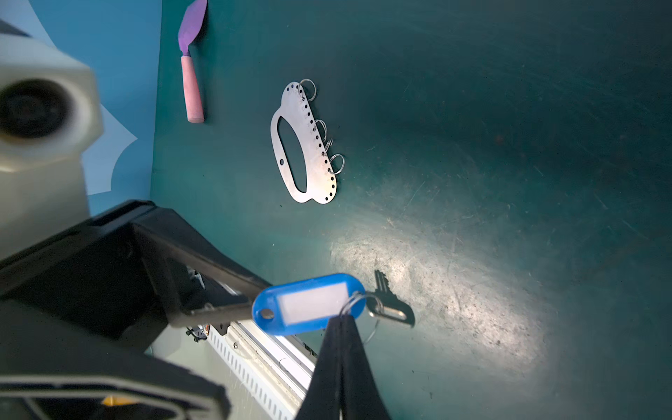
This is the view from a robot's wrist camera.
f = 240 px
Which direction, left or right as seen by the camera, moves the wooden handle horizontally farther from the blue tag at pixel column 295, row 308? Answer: Left
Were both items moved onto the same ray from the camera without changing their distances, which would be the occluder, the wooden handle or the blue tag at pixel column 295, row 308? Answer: The blue tag
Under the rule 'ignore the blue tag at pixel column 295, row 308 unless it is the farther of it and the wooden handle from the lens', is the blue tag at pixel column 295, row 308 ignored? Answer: Yes
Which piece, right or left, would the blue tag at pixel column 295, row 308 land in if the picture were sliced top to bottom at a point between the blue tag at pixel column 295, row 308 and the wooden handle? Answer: Right
